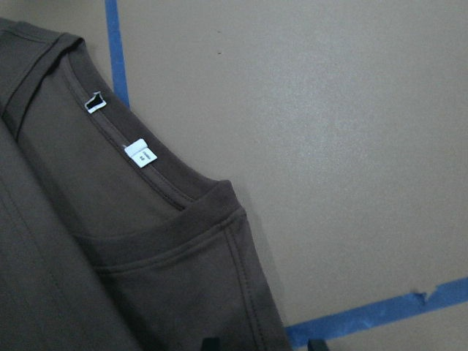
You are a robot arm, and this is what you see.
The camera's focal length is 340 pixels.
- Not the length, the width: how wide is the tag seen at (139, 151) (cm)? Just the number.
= 1.2
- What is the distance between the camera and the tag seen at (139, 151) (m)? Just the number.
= 0.211
